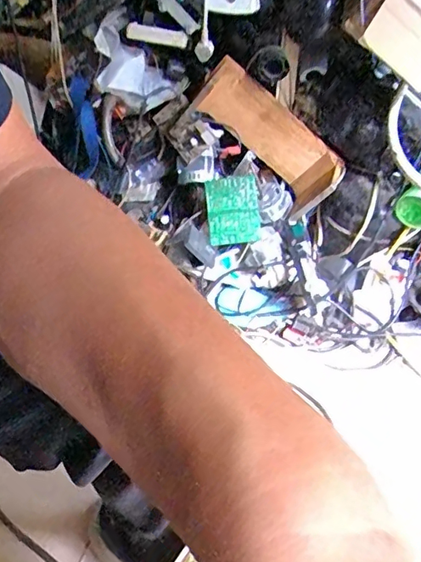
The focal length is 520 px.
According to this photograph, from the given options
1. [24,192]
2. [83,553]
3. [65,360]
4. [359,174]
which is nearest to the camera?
[65,360]

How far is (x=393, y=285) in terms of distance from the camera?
1.00 metres

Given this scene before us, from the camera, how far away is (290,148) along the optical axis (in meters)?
0.99

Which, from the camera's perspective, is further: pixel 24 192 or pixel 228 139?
pixel 228 139

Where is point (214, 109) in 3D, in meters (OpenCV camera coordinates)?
(0.007, -0.328, 0.992)

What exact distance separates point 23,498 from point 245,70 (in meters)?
0.79

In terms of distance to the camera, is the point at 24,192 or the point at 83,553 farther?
the point at 83,553

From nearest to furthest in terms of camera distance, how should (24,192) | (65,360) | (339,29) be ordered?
(65,360)
(24,192)
(339,29)

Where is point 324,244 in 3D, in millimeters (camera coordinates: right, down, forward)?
(225, -73, 1030)

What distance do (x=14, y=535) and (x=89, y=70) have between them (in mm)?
755

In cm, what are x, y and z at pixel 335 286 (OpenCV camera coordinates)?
(23.8, 1.0, 99.3)

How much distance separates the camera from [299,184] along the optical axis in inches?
40.19

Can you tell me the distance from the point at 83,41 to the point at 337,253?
2.000 feet

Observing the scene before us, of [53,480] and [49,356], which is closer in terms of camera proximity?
[49,356]

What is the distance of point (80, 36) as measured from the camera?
0.92 m

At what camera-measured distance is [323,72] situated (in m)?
0.95

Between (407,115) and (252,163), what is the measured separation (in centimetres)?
28.8

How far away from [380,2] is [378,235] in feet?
1.26

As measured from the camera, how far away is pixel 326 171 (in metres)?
0.96

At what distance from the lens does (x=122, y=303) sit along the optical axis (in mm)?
180

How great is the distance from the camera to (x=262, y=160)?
3.396ft

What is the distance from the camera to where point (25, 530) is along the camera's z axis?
0.70 m

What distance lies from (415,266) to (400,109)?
0.958 ft
